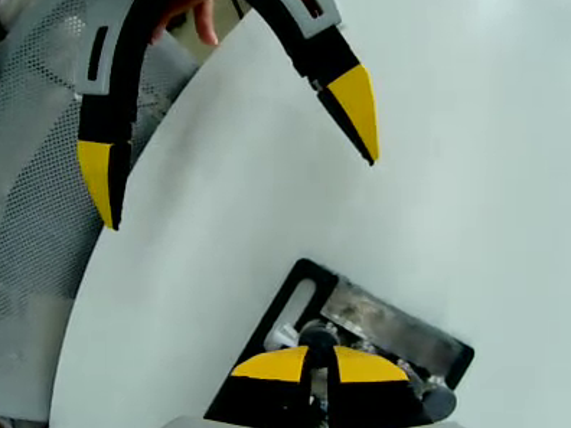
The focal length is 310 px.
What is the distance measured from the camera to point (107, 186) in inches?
5.21

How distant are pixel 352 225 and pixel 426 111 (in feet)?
0.36

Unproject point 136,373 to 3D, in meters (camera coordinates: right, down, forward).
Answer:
(-0.124, 0.130, 0.204)

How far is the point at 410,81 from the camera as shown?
21.9 centimetres

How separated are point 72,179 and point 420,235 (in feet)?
0.99

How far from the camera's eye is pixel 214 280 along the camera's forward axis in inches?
8.26

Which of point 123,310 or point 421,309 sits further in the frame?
point 123,310

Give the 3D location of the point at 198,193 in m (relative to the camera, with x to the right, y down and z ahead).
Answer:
(-0.067, -0.015, 0.226)

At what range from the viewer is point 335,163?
0.21 meters

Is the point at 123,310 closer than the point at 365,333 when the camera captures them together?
No

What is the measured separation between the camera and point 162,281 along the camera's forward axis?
0.22 meters

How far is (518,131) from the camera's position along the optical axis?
0.19 metres

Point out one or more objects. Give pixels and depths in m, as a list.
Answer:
- small dark rubber stopper [317, 342]: 0.121 m
- vise [390, 335]: 0.143 m

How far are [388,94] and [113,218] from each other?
0.21 meters

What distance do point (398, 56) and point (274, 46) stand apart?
111 mm

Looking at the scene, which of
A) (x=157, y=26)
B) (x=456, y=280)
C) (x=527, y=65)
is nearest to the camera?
(x=157, y=26)

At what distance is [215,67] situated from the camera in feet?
0.83

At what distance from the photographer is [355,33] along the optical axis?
0.780 ft
